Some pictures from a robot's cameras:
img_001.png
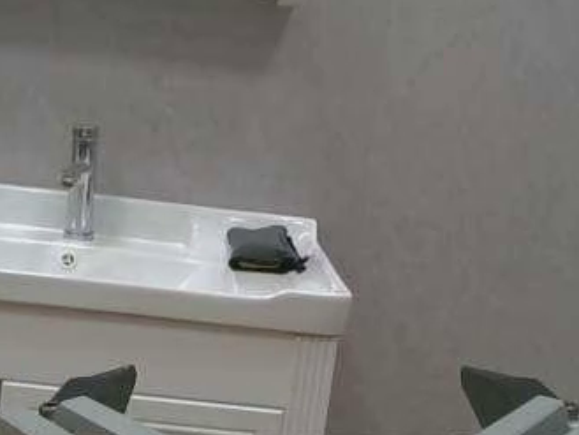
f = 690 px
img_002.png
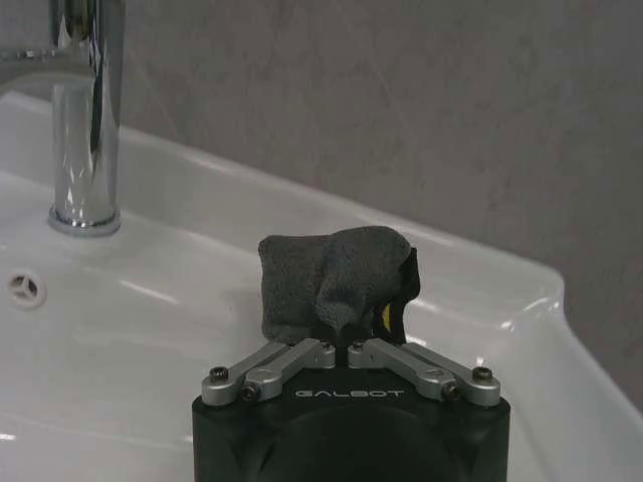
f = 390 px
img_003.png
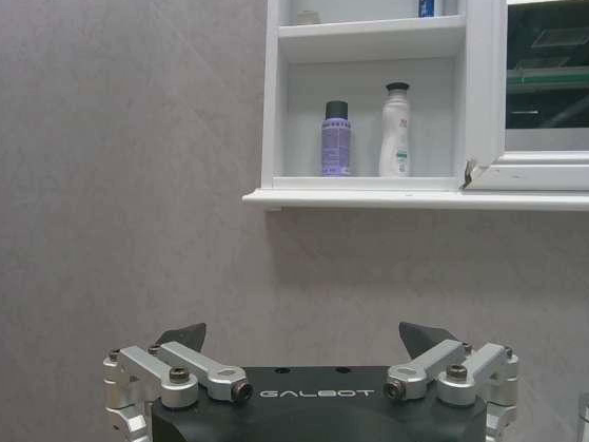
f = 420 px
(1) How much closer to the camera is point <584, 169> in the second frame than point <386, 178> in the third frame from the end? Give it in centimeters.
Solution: 91 cm
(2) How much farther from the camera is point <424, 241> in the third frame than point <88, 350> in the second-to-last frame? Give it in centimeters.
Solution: 39 cm
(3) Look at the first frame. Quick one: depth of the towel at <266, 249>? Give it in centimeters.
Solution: 106 cm
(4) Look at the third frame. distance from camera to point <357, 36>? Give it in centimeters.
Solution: 60 cm
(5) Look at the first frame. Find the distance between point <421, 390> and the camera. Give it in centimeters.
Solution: 129 cm
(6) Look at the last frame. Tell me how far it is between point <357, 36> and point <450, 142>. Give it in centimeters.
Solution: 22 cm
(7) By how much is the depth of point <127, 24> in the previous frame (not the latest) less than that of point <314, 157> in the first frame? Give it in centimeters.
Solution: 91 cm
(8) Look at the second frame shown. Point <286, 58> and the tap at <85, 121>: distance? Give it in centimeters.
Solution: 16 cm
